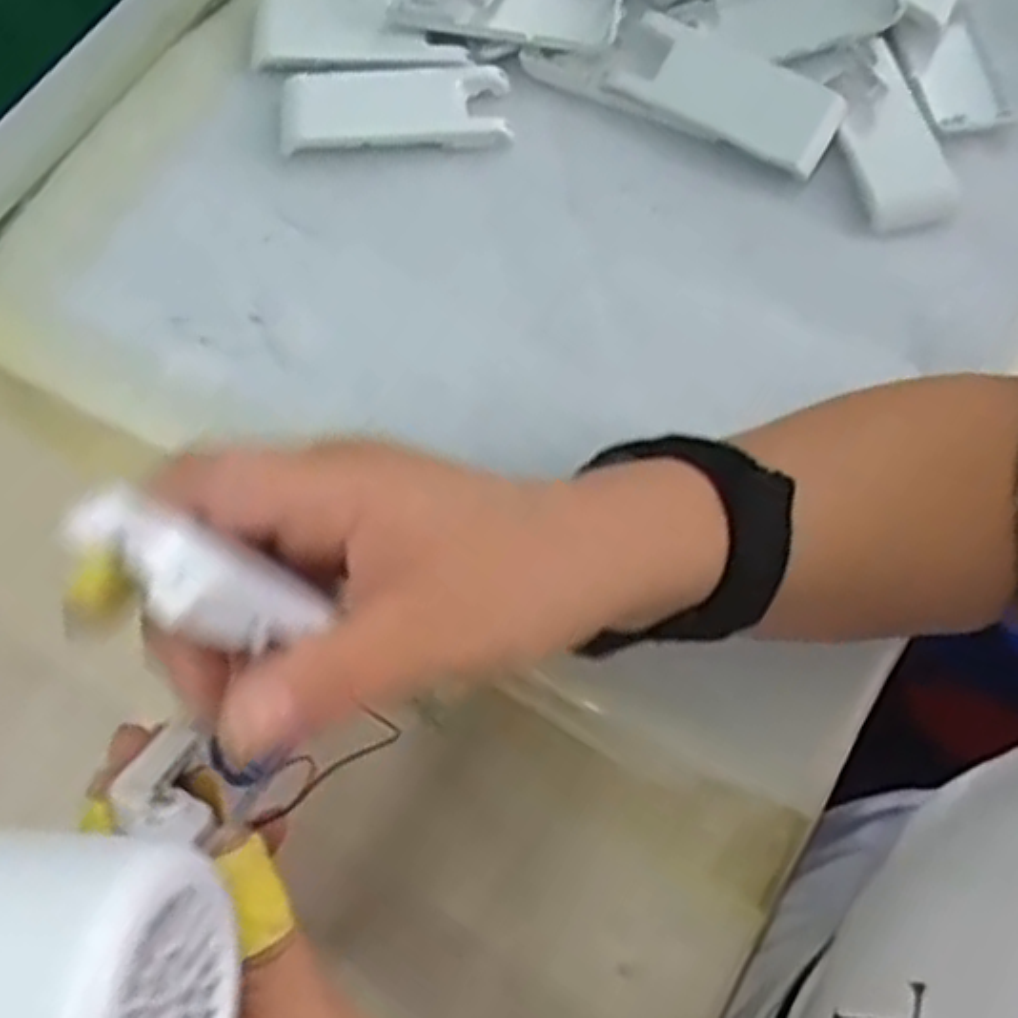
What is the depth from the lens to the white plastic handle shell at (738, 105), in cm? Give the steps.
Edge pixels: (619, 65), (823, 155)
Real span across the view: about 10.0 cm
Span in pixels = sqrt((823 - 619)^2 + (155 - 65)^2) = 223 px
Focal length: about 1150 px
Distance from the camera = focal length * real span / span in pixels = 1150 * 10.0 / 223 = 51.6 cm
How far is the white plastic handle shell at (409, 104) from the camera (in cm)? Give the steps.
Edge pixels: (281, 101), (507, 92)
Real span across the view: about 10.2 cm
Span in pixels = sqrt((507 - 281)^2 + (101 - 92)^2) = 226 px
Distance from the camera = focal length * real span / span in pixels = 1150 * 10.2 / 226 = 51.9 cm
